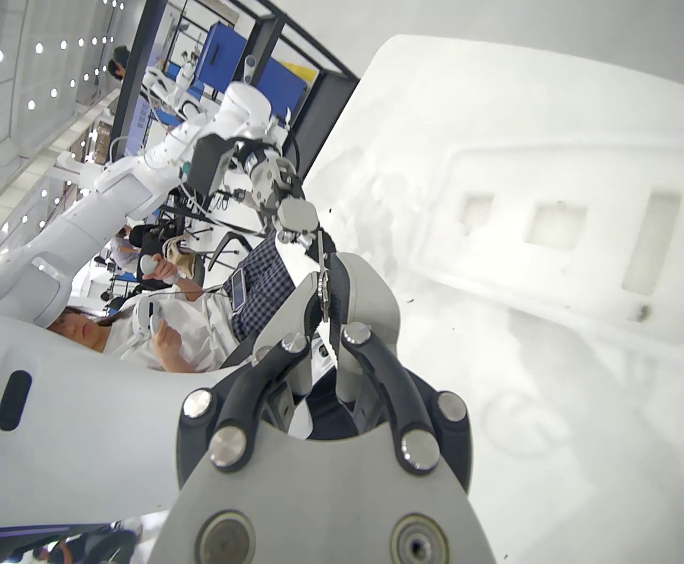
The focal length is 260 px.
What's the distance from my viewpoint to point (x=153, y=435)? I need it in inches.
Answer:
13.9 in, roughly.
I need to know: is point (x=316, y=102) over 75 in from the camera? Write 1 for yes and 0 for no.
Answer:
0
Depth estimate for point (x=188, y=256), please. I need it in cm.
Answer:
Approximately 194.4 cm.
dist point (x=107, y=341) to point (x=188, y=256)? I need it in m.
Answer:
Around 1.251 m, point to point.
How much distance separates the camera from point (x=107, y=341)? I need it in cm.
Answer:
It's roughly 80.1 cm from the lens.
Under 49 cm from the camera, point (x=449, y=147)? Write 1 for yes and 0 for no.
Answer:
1
